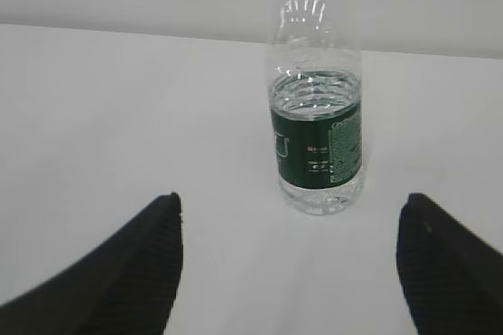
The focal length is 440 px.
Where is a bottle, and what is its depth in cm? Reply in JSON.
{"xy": [315, 88], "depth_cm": 25.9}
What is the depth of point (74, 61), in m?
0.544
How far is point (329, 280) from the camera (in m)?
0.260
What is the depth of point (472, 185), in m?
0.318
